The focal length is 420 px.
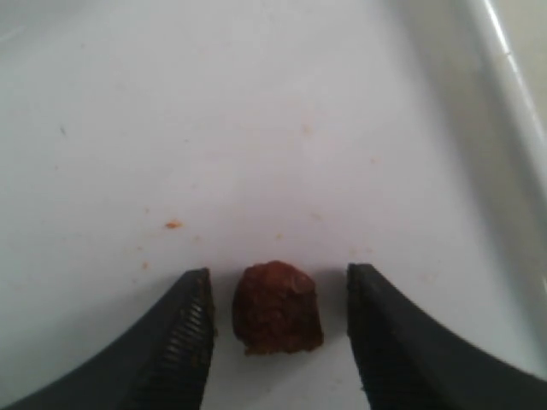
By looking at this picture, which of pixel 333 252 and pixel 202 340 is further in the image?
pixel 333 252

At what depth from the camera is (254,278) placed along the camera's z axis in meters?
0.116

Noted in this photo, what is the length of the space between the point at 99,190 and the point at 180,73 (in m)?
0.042

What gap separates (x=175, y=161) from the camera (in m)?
0.124

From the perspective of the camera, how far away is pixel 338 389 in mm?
136

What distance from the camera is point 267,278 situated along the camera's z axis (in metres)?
0.114

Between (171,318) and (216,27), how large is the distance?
0.078 metres

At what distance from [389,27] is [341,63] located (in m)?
0.016

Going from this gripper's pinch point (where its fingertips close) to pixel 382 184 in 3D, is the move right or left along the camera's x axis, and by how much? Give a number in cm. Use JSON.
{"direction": "right", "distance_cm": 3.1}

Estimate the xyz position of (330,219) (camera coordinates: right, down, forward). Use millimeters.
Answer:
(18, 10, 127)

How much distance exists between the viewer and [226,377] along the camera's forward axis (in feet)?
0.443

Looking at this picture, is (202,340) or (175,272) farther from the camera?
(175,272)

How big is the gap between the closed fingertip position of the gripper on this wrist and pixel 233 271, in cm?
1.8

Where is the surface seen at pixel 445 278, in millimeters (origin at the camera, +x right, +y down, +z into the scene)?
(53, 28, 130)

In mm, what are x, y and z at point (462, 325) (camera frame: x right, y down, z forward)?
(59, 43, 132)

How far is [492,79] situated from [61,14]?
0.395 ft

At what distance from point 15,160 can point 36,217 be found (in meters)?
0.018

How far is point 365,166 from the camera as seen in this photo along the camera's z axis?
0.409 ft

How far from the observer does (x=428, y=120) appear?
0.402 feet

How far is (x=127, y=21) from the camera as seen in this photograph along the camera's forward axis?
4.65 inches

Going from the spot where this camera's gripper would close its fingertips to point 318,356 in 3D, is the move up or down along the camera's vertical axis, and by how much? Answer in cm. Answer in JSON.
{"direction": "down", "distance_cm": 2.2}

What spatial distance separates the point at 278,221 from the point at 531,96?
0.267ft

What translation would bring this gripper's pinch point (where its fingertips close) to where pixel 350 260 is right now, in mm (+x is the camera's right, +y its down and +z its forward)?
(23, -9, 9)

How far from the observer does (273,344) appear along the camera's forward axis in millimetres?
113
